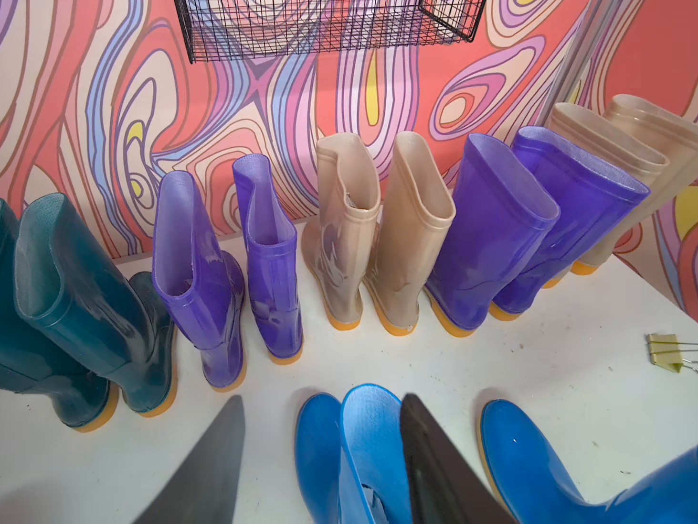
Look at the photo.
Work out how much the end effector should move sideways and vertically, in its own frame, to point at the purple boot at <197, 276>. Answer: To center the purple boot at <197, 276> on the tool axis, the gripper moves 10.9 centimetres to the left and 7.0 centimetres down.
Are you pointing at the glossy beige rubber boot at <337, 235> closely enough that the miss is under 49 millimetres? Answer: Nope.
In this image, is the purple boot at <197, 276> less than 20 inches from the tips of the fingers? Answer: Yep.
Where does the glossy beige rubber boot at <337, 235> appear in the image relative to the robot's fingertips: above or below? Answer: The glossy beige rubber boot at <337, 235> appears above the robot's fingertips in the image.
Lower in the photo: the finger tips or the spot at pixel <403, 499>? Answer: In the photo, the spot at pixel <403, 499> appears lower than the finger tips.
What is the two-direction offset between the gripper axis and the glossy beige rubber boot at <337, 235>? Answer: Move 1.9 centimetres to the right and 9.3 centimetres down.
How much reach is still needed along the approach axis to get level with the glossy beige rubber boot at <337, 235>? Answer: It's 28.7 centimetres.
